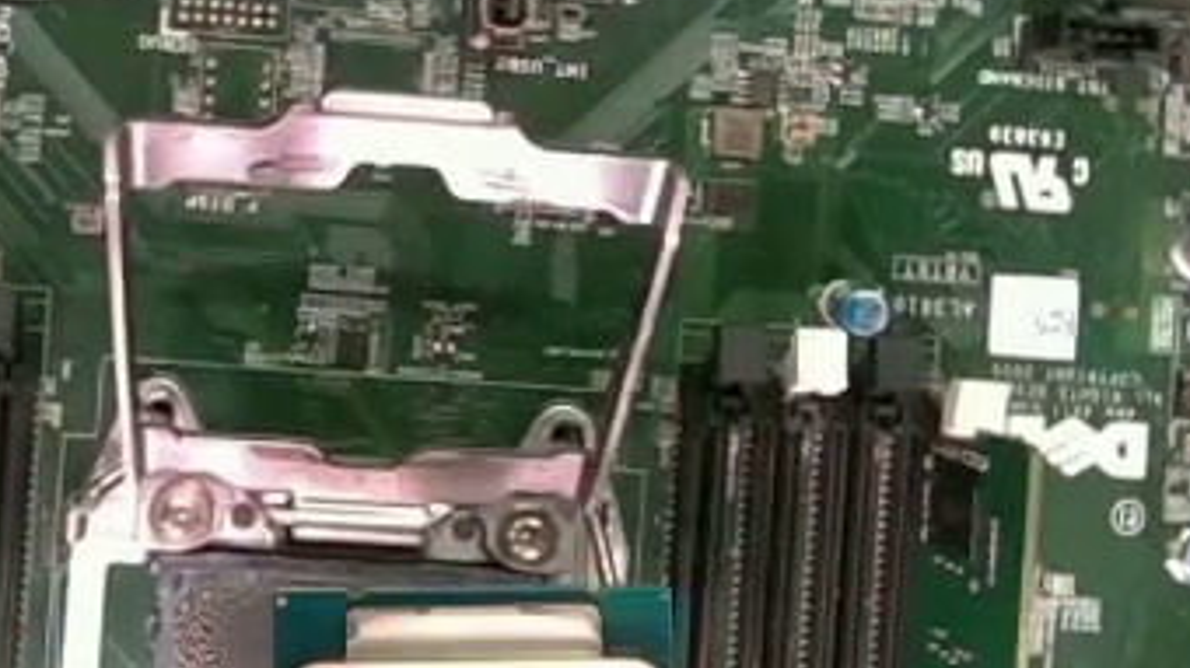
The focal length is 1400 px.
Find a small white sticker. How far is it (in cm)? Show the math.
Pixel: (1027, 306)
Edge pixels: (987, 316), (1075, 320)
Size in pixels = sqrt((1075 - 987)**2 + (320 - 316)**2) = 88 px
True size ~ 1.3 cm
Distance = focal length * true size / size in pixels = 1400 * 1.3 / 88 = 20.7 cm
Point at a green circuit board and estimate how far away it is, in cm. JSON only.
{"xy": [943, 71], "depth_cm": 19.7}
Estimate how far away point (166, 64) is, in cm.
19.0
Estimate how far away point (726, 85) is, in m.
0.195
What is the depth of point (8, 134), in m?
0.189
